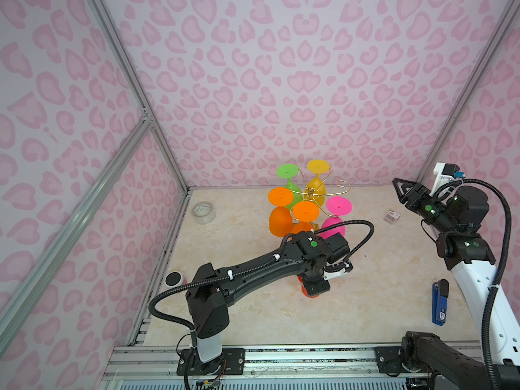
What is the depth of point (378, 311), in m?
0.85
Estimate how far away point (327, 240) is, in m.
0.61
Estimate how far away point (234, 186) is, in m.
1.26
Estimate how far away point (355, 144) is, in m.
1.09
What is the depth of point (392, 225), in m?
1.08
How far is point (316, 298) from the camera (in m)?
0.88
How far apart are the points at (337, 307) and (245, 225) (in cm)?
51.3
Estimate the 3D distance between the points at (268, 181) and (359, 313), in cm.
73.4
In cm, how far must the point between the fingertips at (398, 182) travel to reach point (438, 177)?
10.9
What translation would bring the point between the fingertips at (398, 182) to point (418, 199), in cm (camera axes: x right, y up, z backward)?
0.5, -5.2, 9.7
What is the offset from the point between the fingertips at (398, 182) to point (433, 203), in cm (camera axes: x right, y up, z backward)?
4.0, -6.2, 10.0
